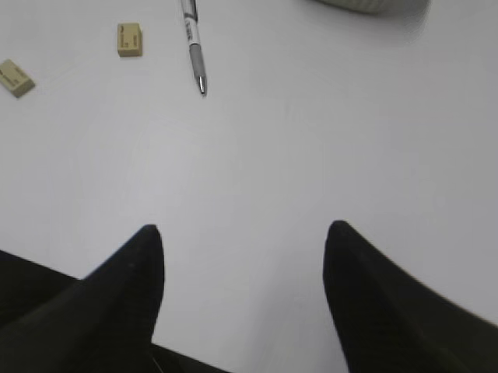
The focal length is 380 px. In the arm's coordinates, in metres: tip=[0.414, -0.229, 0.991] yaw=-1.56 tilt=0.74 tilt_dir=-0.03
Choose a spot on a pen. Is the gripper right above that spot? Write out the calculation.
Pen: at (199, 62)
Where the gripper would land: (232, 279)
Offset right in the picture: about -0.033 m
Offset up in the picture: about 0.208 m
Picture right, in the arm's axes = (cos(yaw), sin(yaw)) = (cos(-1.56), sin(-1.56)) = (0.011, -1.000)
Picture up, in the arm's axes = (-sin(yaw), cos(yaw)) = (1.000, 0.011)
Move = offset right * picture right + offset up * picture up = -0.033 * (0.011, -1.000) + 0.208 * (1.000, 0.011) = (0.208, 0.035) m
New position = tip + move = (0.414, -0.229) + (0.208, 0.035) = (0.622, -0.194) m
Distance to move = sqrt(0.208^2 + 0.035^2) = 0.211 m
Lined up (within 0.02 m)? 0.211 >= 0.02, so no
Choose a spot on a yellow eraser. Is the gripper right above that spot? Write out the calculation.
Yellow eraser: at (14, 78)
Where the gripper would land: (232, 279)
Offset right in the picture: about -0.199 m
Offset up in the picture: about 0.179 m
Picture right, in the arm's axes = (cos(yaw), sin(yaw)) = (cos(-1.56), sin(-1.56)) = (0.011, -1.000)
Picture up, in the arm's axes = (-sin(yaw), cos(yaw)) = (1.000, 0.011)
Move = offset right * picture right + offset up * picture up = -0.199 * (0.011, -1.000) + 0.179 * (1.000, 0.011) = (0.177, 0.201) m
New position = tip + move = (0.414, -0.229) + (0.177, 0.201) = (0.591, -0.028) m
Distance to move = sqrt(0.177^2 + 0.201^2) = 0.268 m
Lined up (within 0.02 m)? 0.268 >= 0.02, so no
